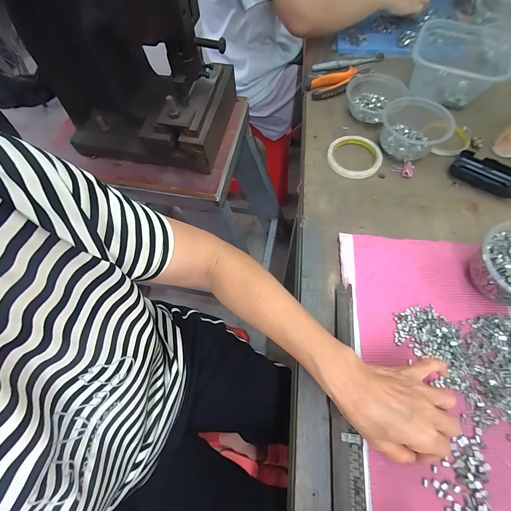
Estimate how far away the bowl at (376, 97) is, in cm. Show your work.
Edge pixels: (345, 94), (408, 94)
Physical span across the line of sight ~ 12.7 cm
Span in pixels = 408 - 345 = 63 px
Focal length ~ 260 px
Depth = focal length * physical span / span in pixels = 260 * 12.7 / 63 = 52.4 cm
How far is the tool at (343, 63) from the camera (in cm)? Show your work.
Edge pixels: (311, 69), (384, 57)
Physical span across the line of sight ~ 17.1 cm
Span in pixels = sqrt((384 - 311)**2 + (69 - 57)**2) = 74 px
Depth = focal length * physical span / span in pixels = 260 * 17.1 / 74 = 60.1 cm
